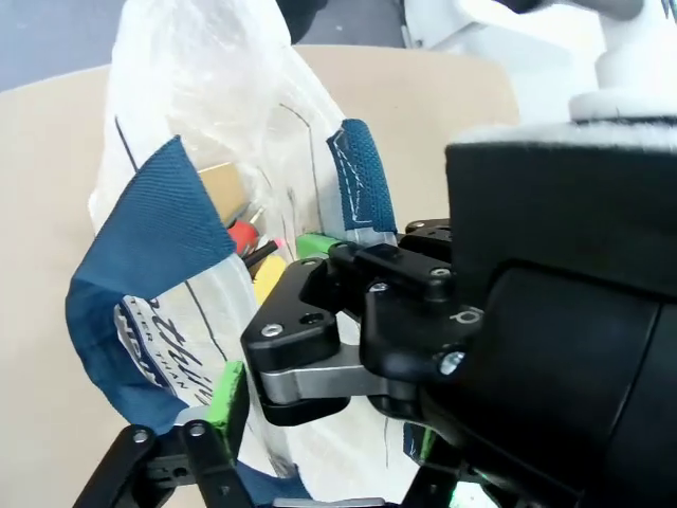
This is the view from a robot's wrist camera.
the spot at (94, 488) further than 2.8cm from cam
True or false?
True.
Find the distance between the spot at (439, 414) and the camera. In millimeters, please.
66mm.
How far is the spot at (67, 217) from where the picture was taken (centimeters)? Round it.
31cm.
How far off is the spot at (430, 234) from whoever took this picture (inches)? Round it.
5in.
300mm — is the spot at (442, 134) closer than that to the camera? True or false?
False.
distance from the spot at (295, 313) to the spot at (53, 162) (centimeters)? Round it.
38cm.
